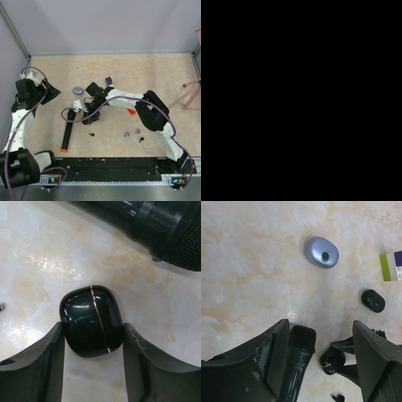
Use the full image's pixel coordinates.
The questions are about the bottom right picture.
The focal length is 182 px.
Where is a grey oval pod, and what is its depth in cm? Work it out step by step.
Pixel: (321, 252)
Endpoints: (307, 243), (336, 262)
Size in pixels = √((336 - 307)² + (262 - 243)²) = 35 px
Physical size ≈ 6.2 cm
Distance = focal length × physical size / size in pixels = 182 × 6.2 / 35 = 32.2 cm
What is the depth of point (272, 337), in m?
0.102
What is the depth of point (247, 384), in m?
0.066
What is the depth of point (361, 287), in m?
0.396
